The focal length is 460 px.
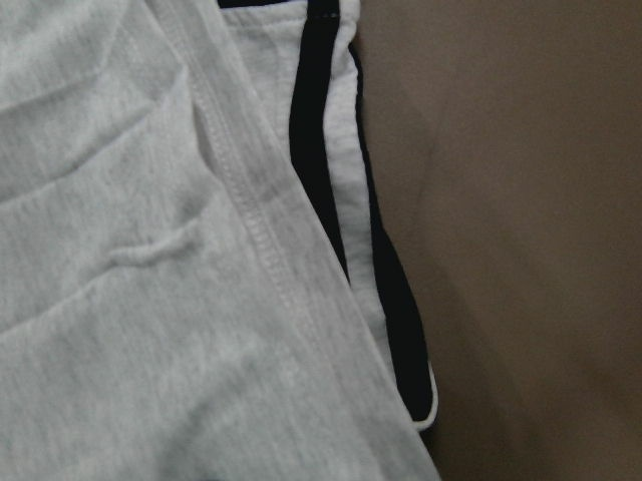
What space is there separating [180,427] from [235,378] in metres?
0.021

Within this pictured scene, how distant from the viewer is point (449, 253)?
0.151 m

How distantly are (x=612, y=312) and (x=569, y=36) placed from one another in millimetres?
92

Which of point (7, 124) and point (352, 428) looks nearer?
point (352, 428)

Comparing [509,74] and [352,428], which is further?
[509,74]

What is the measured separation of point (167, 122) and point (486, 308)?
12.0cm

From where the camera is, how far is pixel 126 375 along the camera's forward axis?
14.1cm

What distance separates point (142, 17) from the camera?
161 millimetres

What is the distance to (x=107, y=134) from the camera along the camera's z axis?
15.5 centimetres

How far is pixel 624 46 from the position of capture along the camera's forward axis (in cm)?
15.4

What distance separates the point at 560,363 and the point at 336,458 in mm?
76

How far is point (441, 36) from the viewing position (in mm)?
159

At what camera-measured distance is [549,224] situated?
15.0cm

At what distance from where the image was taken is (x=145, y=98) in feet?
0.516

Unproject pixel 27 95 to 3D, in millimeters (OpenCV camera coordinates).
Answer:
(-99, -48, 155)

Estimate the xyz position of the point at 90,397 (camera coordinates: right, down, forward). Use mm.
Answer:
(-71, 48, 141)

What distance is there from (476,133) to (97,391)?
146 millimetres

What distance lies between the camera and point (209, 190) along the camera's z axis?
14.6 centimetres

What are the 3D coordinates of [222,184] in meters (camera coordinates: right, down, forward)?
(-0.032, -0.017, 0.148)

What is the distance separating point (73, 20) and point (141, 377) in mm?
125
